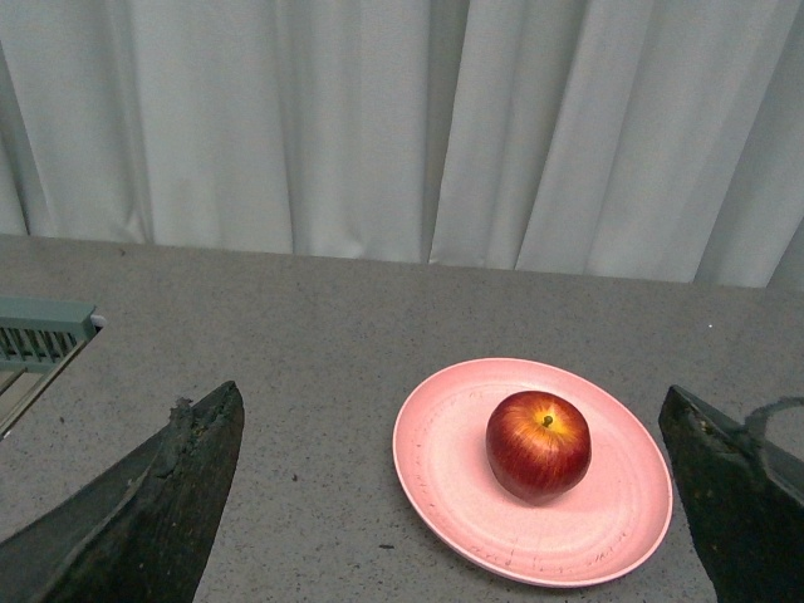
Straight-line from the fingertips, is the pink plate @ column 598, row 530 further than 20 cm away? yes
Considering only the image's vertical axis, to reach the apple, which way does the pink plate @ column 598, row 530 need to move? up
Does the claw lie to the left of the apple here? yes
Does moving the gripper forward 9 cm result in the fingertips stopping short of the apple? yes
